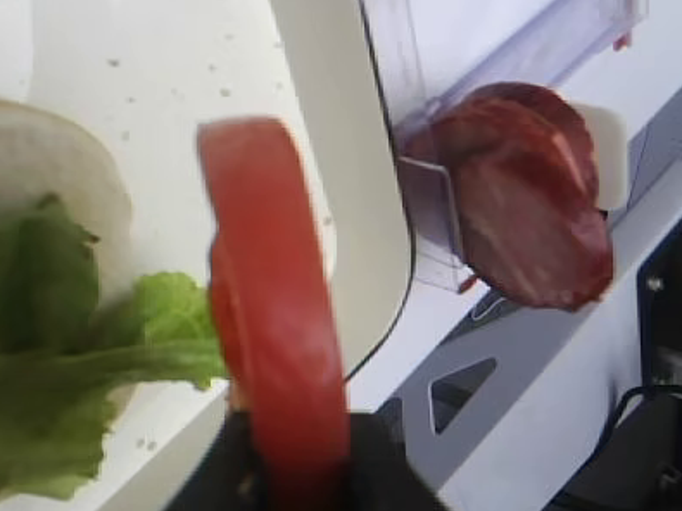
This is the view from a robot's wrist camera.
Distance of the glossy red tomato slice near [270, 285] from the lens? [inches]
approx. 3.9 in
Compared with pixel [347, 164], is pixel [240, 473] farther from the camera? Answer yes or no.
no
Tell me the distance between the camera and pixel [606, 427]. [inches]
approx. 18.4 in
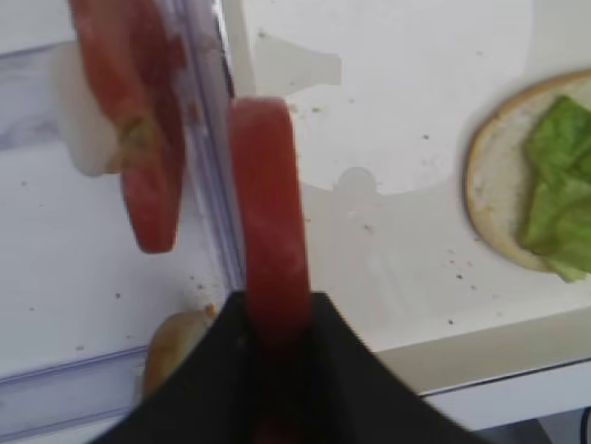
Distance of the red tomato slice near [269, 202] from the lens? [inches]
approx. 3.9 in
Tell me the distance between the camera and pixel [419, 137]. [inches]
approx. 9.1 in
